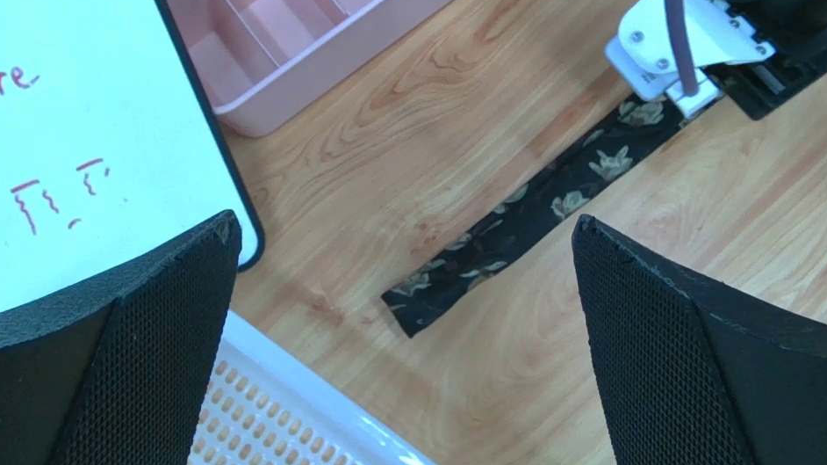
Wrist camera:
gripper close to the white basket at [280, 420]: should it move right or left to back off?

Right

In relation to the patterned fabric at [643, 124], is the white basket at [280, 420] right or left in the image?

Left

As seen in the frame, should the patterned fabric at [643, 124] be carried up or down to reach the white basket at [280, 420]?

Down

